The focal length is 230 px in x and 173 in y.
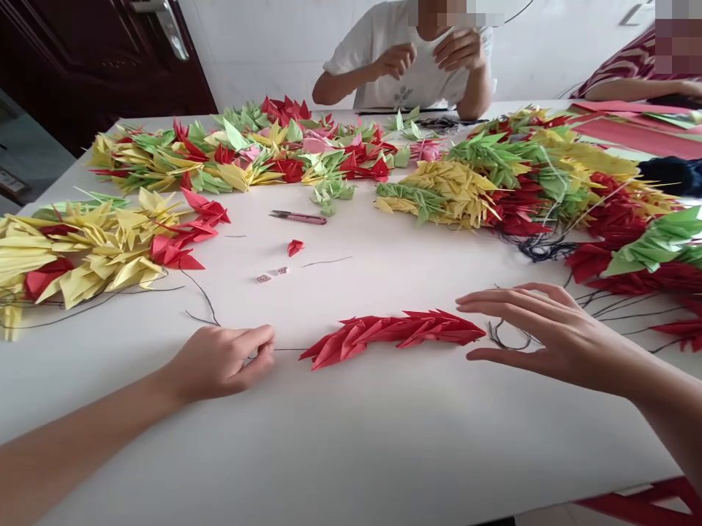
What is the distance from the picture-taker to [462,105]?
0.749 metres

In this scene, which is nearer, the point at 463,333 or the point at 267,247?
the point at 463,333

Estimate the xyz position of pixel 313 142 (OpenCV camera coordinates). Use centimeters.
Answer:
(-8.6, -35.1, 50.2)

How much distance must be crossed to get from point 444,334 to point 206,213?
1.357 feet

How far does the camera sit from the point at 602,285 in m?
0.369

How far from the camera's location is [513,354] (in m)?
0.230

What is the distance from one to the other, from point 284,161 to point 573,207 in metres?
0.533

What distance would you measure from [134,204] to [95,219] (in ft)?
0.257

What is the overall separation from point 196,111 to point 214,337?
1.652 meters

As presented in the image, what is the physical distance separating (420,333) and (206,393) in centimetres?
21.5

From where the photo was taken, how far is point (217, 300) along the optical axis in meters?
0.283

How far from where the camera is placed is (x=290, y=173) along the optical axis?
0.476m

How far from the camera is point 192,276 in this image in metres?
0.302

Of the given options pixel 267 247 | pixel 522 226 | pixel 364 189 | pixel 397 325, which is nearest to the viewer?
pixel 397 325

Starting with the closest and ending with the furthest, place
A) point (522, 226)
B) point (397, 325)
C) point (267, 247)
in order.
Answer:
point (397, 325), point (267, 247), point (522, 226)

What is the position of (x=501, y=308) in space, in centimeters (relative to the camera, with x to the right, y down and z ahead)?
(12.7, 5.2, 21.9)

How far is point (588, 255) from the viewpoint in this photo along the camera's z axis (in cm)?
38.6

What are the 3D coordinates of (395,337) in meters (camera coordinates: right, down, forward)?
(0.047, 0.109, 0.262)

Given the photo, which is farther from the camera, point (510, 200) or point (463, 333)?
point (510, 200)

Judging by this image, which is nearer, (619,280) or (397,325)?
(397,325)

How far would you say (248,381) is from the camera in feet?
0.645

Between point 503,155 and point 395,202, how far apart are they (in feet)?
0.545

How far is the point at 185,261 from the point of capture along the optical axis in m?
0.315
